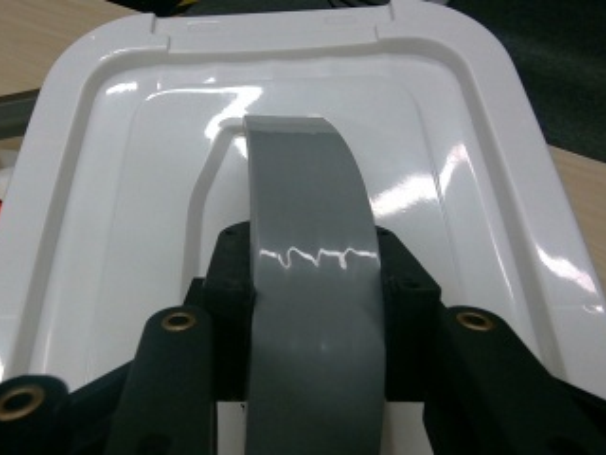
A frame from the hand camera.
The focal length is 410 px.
the surface at (552, 122) range from camera = 132.8 cm
the surface at (563, 131) range from camera = 130.9 cm
the surface at (2, 29) range from camera = 47.1 cm
the surface at (137, 427) range from camera = 4.9 cm
the surface at (605, 173) range from camera = 39.5 cm
the surface at (178, 351) range from camera = 6.4 cm
the surface at (472, 313) depth value = 7.7 cm
d(the surface at (563, 131), the surface at (472, 313)) = 147.6 cm
